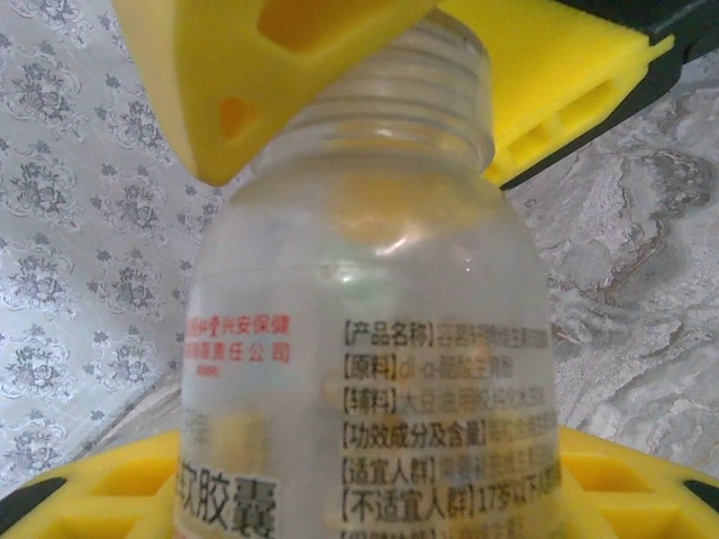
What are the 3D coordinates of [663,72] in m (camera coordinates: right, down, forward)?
(0.054, -0.036, 0.079)

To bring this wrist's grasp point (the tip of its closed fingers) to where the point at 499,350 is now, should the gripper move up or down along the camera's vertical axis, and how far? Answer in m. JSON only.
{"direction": "up", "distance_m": 0.026}

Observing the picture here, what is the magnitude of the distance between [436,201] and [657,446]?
0.27 meters

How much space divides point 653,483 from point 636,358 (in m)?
0.27

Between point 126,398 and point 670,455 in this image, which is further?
point 126,398

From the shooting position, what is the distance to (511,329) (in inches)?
2.07

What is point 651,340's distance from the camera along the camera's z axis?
0.972 feet

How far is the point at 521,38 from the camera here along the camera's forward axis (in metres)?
0.08

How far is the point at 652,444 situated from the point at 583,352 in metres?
0.07

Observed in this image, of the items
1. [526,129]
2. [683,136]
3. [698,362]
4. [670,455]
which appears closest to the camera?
[526,129]

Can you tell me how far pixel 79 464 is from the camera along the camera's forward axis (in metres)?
0.07

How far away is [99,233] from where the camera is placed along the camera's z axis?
1.471ft

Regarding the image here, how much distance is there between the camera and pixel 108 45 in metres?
0.43

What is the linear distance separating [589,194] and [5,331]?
0.58 m

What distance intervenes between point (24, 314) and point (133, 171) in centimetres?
17.4

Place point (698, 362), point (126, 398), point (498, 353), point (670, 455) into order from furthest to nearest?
point (126, 398) > point (698, 362) > point (670, 455) > point (498, 353)

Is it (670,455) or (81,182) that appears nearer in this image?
(670,455)

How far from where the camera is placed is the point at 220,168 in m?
0.06

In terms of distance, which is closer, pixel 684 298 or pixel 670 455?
pixel 670 455

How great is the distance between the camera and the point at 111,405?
0.48m

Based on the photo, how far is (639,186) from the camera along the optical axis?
418 mm

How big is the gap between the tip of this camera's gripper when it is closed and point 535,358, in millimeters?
49

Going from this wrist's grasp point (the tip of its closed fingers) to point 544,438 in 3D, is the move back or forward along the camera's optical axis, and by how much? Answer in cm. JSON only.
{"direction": "back", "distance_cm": 3.8}

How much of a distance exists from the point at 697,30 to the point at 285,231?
0.08 meters

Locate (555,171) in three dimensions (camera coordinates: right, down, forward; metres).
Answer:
(0.215, -0.112, 0.495)

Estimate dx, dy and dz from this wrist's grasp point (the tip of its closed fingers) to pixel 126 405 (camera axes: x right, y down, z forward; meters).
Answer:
(-0.268, 0.117, 0.396)

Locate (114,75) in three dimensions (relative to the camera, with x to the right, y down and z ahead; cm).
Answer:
(-25.2, -19.5, 43.8)
